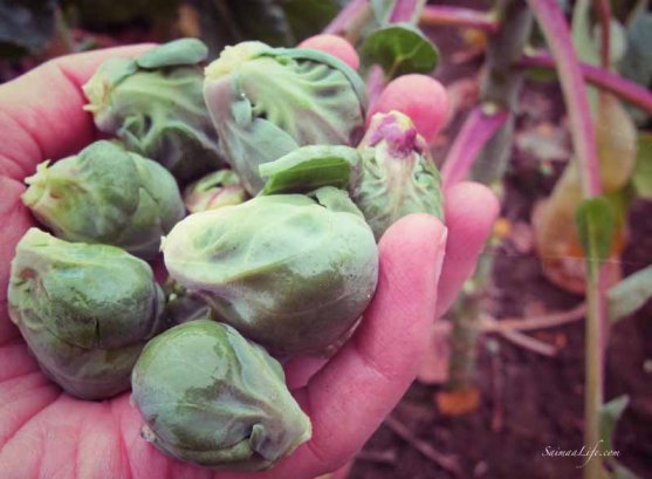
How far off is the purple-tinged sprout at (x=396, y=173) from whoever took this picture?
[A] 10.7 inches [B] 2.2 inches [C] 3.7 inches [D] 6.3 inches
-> [A]
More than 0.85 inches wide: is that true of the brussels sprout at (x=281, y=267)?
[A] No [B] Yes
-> [B]
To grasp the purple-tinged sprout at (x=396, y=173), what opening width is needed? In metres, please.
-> 0.019 metres
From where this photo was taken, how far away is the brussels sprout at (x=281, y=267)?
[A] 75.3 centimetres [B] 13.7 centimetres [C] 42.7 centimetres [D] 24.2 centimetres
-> [D]
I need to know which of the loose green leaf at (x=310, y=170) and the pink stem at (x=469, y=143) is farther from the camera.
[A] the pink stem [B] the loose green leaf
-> [A]
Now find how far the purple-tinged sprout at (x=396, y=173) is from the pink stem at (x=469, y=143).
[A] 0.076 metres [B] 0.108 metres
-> [A]
